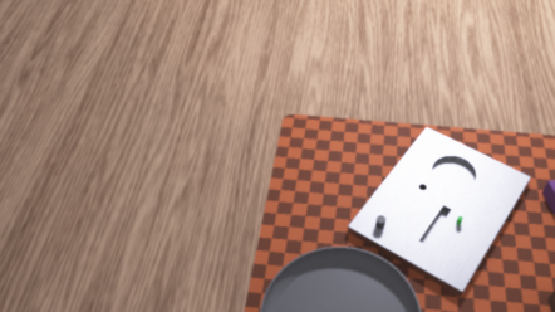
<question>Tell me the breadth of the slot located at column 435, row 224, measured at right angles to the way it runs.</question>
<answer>about 1.0 cm</answer>
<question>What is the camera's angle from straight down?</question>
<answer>about 41°</answer>
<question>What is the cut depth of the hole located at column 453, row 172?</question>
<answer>about 0.8 cm</answer>
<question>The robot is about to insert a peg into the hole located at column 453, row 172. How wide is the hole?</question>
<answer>about 4.7 cm</answer>
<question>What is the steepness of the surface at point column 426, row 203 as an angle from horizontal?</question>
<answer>about 0°</answer>
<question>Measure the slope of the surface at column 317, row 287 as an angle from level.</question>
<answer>about 0°</answer>
